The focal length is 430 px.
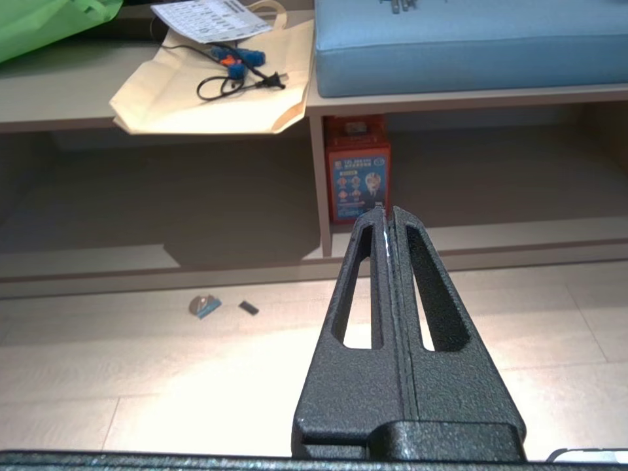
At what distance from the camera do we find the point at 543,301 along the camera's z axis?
2.848ft

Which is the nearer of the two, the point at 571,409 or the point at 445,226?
the point at 571,409

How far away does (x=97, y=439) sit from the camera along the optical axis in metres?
0.751

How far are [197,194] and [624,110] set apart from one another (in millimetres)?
1107

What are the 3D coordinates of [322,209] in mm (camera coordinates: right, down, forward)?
(19, -51, 821)

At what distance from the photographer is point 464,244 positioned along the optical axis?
90.7cm

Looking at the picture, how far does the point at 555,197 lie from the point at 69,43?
1.136 metres

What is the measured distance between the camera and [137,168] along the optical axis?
1199 millimetres

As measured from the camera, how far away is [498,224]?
3.096 ft

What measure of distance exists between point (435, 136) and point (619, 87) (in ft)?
1.891

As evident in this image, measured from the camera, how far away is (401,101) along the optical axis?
0.671 meters

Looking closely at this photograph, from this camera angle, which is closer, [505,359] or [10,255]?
[505,359]

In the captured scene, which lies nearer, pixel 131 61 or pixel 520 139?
pixel 131 61

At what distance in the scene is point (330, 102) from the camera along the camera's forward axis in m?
0.680

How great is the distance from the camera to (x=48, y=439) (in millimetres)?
759

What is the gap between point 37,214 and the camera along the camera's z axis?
1088 mm

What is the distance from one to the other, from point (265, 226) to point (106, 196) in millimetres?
436

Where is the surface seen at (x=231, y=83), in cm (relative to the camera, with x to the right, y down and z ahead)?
(-13.5, -25.5, 72.8)

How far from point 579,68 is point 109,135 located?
1.177 m

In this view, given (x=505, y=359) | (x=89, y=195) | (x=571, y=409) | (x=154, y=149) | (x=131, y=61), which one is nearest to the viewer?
(x=571, y=409)

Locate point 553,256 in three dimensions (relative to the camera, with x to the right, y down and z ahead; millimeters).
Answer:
(541, 47, 912)

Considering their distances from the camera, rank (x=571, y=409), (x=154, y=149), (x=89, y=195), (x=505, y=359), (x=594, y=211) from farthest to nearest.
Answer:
(x=154, y=149) > (x=89, y=195) > (x=594, y=211) > (x=505, y=359) > (x=571, y=409)

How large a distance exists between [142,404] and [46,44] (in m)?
0.687
